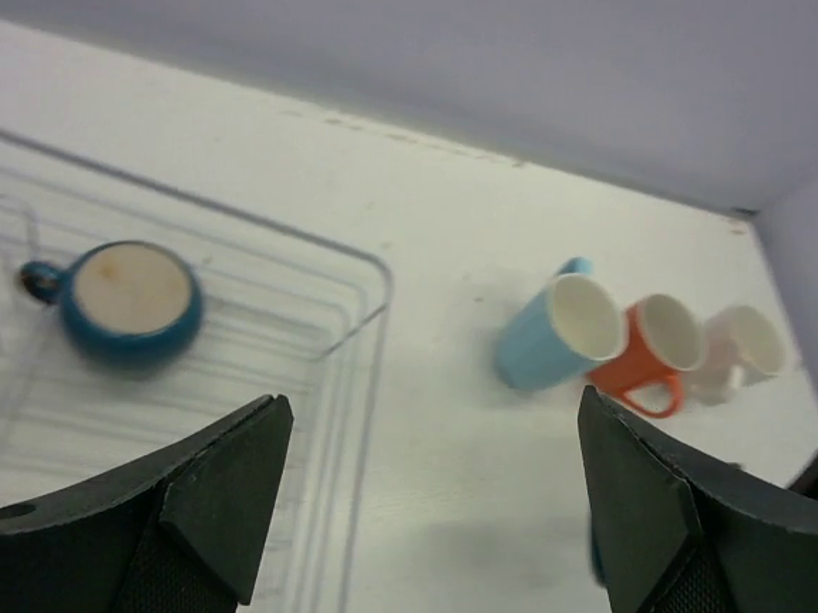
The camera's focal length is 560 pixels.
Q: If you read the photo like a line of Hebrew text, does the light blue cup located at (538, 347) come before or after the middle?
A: Before
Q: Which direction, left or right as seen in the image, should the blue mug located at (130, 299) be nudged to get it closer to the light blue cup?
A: Right
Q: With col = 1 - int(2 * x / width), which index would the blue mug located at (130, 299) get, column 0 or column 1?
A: Column 1
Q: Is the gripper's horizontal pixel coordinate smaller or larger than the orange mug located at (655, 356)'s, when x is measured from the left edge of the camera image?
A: Smaller
